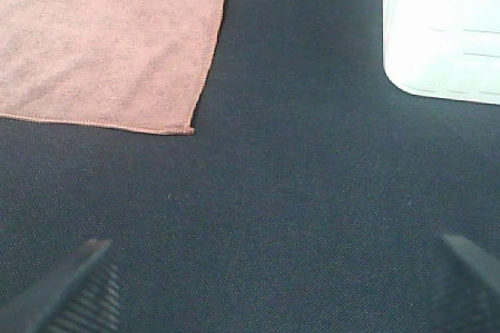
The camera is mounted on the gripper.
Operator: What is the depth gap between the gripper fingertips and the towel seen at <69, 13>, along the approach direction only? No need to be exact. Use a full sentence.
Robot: Ignoring sideways offset, the towel seen at <69, 13> is ahead of the fingertips along the gripper's axis by 37cm.
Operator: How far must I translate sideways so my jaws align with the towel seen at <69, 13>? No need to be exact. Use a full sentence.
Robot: The lateral offset of the towel seen at <69, 13> from the gripper fingertips is 16cm left.
